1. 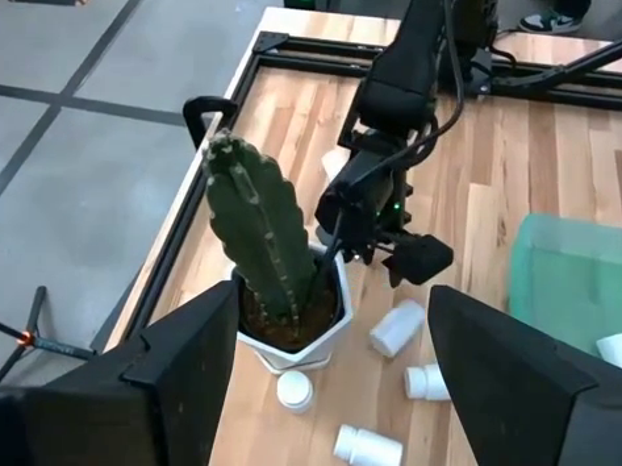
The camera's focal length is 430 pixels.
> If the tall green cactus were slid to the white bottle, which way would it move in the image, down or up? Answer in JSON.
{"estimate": "down"}
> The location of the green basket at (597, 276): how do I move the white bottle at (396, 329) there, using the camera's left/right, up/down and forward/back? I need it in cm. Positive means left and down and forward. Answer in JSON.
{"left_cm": -29.1, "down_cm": -6.0, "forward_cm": 5.5}
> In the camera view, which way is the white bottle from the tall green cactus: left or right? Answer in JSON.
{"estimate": "right"}
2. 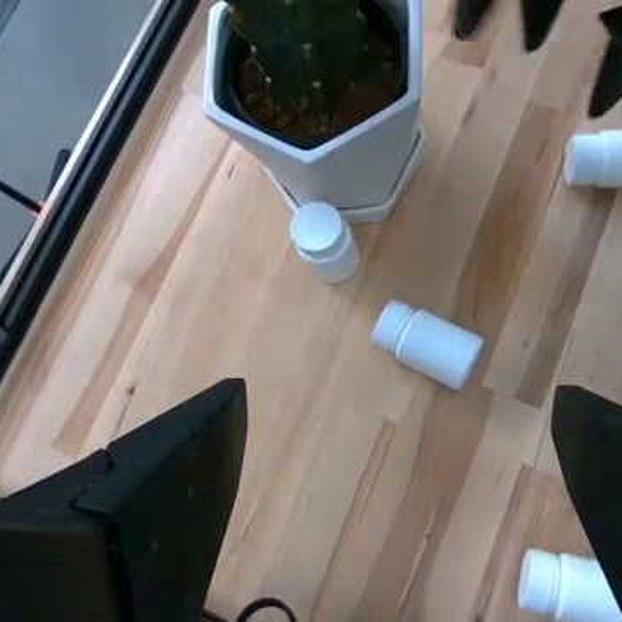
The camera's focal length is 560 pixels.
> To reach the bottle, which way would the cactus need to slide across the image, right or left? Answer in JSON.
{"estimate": "right"}
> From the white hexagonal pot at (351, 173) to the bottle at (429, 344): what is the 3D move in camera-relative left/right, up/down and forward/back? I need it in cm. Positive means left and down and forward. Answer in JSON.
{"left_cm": -5.2, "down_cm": 11.0, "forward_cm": 2.1}
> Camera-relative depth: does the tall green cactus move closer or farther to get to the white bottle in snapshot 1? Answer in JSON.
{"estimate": "farther"}
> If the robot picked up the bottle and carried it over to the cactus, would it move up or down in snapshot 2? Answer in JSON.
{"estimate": "up"}
